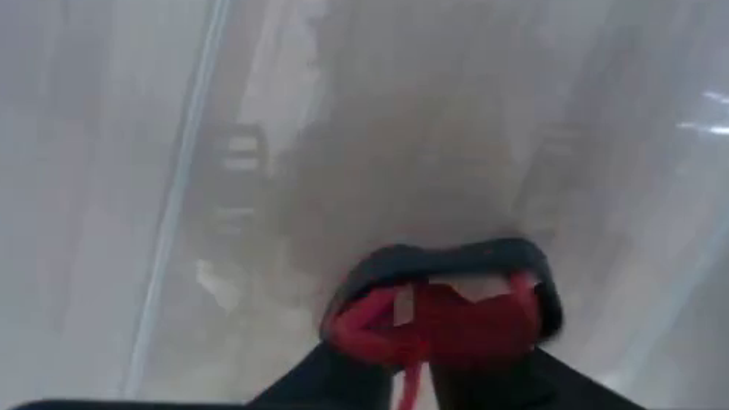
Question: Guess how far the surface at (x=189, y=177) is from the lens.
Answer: 101 millimeters

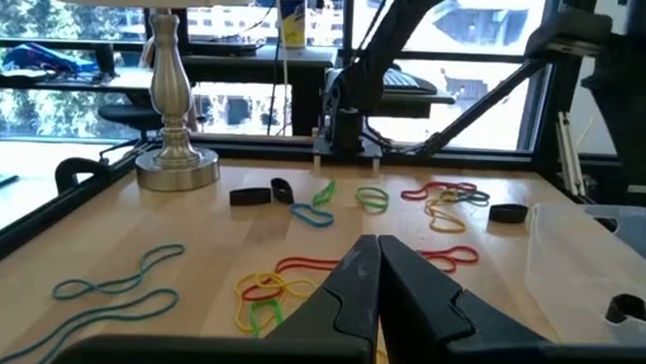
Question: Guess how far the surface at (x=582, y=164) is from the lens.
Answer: 738 millimeters

